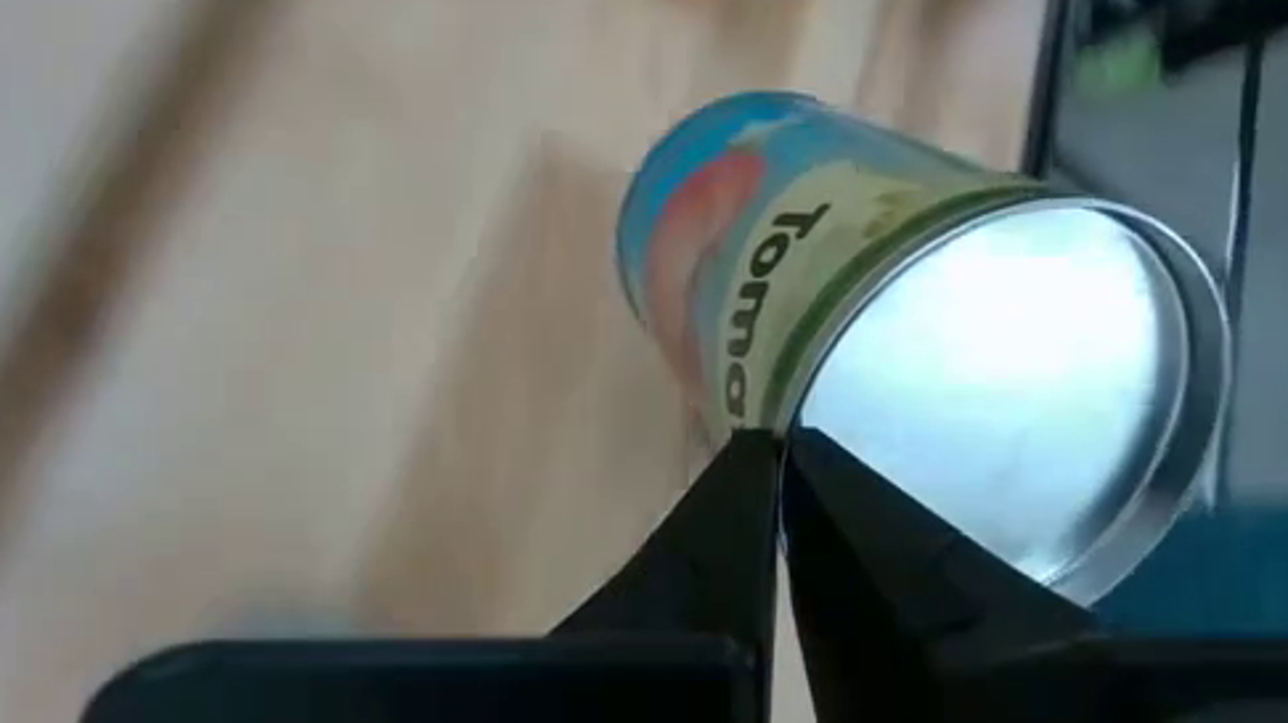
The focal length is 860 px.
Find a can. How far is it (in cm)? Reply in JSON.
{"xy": [915, 305], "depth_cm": 12.2}
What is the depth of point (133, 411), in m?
0.241
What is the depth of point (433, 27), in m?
0.304
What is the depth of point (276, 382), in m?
0.261
